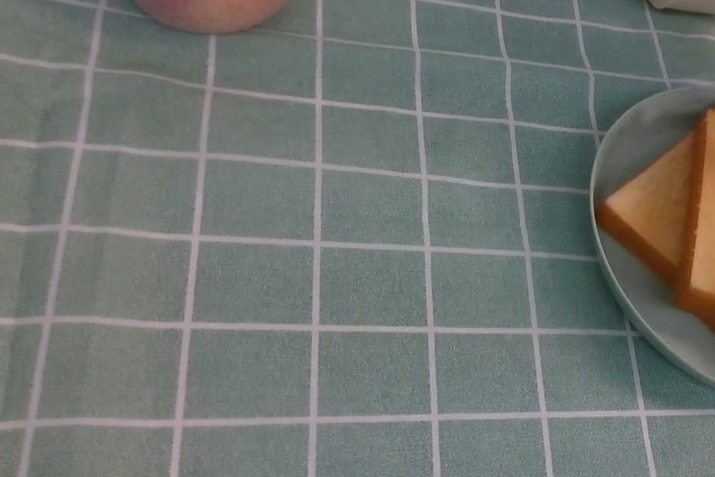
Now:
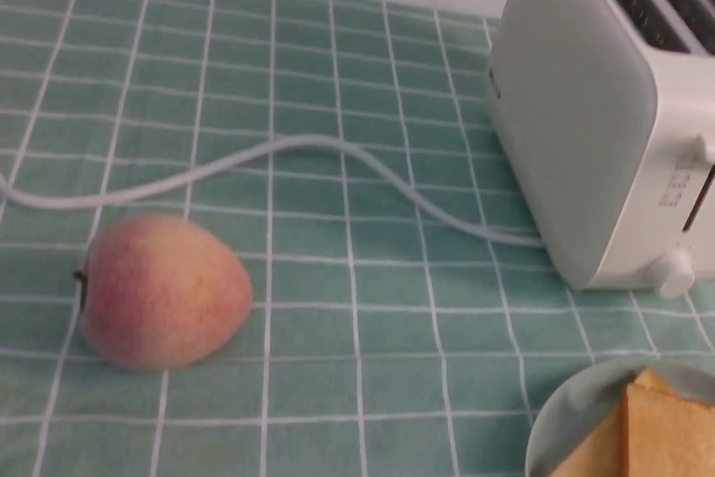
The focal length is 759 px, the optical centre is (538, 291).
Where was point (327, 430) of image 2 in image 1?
[384, 120]
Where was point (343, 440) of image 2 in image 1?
[401, 133]
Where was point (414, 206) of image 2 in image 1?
out of view
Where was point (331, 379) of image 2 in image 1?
[388, 69]
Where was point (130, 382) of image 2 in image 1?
[176, 42]
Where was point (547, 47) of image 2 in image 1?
out of view
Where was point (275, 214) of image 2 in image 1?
out of view
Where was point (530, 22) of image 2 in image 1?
out of view
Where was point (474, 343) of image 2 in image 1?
[542, 53]
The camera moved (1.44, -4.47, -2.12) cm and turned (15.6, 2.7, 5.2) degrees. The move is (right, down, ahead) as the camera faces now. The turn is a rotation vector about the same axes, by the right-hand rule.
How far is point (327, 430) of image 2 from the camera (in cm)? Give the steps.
In image 1: (384, 120)
Lens distortion: small
With the camera's turn undone = (384, 120) rotated by (-15.6, -2.7, -5.2) degrees = (344, 345)
Shift in y = 345 - 430 = -85 px
Pixels from centre = 345 - 291 = 54 px
Depth = (focal length * move down - pixels from centre * move ahead) / shift = (759 * (-4.47) - 54 * (-2.12)) / (-85) = (-3392.73 - (-114.48)) / (-85) = -3278.25 / (-85) = 38.6 cm
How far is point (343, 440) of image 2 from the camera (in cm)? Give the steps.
In image 1: (401, 133)
Lens distortion: small
With the camera's turn undone = (401, 133) rotated by (-15.6, -2.7, -5.2) degrees = (362, 356)
Shift in y = 356 - 440 = -84 px
Pixels from centre = 356 - 291 = 65 px
Depth = (focal length * move down - pixels from centre * move ahead) / shift = (759 * (-4.47) - 65 * (-2.12)) / (-84) = (-3392.73 - (-137.8)) / (-84) = -3254.93 / (-84) = 38.7 cm
